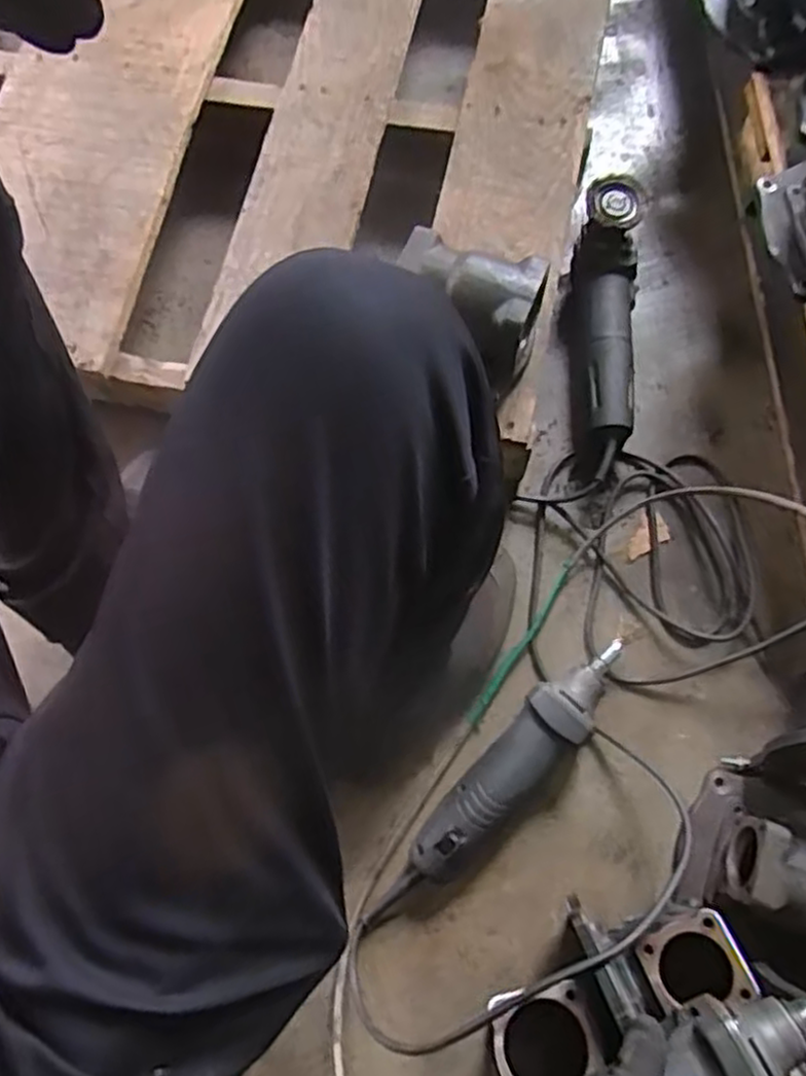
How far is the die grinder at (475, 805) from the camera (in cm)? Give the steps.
Edges: (622, 647), (360, 932)
Real span ≈ 35.5 cm
Span in the image = √((622 − 360)² + (932 − 647)²) = 387 px
Focal length ≈ 740 px
Depth = focal length × real span ÷ span in the image = 740 × 35.5 ÷ 387 = 67.9 cm
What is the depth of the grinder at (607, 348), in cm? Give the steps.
Edges: (609, 175), (597, 476)
Real span ≈ 31.8 cm
Span in the image = √((609 − 597)² + (476 − 175)²) = 301 px
Depth = focal length × real span ÷ span in the image = 740 × 31.8 ÷ 301 = 78.2 cm
